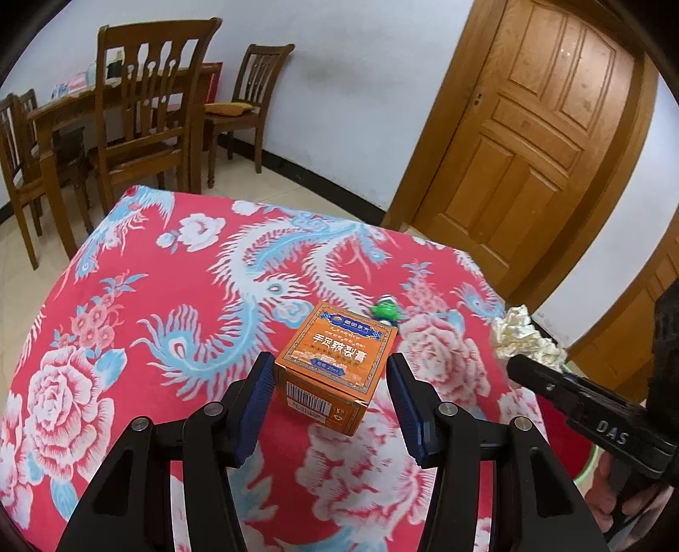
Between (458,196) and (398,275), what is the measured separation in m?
1.299

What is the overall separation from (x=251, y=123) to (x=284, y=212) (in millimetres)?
1371

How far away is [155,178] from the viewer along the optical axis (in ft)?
3.802

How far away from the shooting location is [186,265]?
0.237m

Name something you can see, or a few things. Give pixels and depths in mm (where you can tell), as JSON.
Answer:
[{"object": "orange carton", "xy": [335, 365], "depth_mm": 110}, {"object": "door", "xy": [539, 140]}, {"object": "red floral tablecloth", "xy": [170, 276], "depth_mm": 222}]

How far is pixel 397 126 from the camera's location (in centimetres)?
109.3

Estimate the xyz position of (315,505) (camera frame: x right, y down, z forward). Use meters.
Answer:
(-0.012, 0.142, 0.130)

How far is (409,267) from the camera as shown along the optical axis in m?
0.336

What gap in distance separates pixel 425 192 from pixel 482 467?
1.477 meters

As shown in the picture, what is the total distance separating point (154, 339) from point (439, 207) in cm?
156.7

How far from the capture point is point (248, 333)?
209mm

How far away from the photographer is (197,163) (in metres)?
1.048

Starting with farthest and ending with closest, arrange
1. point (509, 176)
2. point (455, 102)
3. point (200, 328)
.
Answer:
point (509, 176) > point (455, 102) > point (200, 328)

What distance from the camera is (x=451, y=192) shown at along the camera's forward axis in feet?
4.389

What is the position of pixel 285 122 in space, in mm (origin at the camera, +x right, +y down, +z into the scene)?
(-309, -1088, 1422)

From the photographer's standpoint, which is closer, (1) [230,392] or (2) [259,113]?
(1) [230,392]

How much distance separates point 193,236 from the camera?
26.7 centimetres

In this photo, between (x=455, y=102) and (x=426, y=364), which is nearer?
(x=426, y=364)
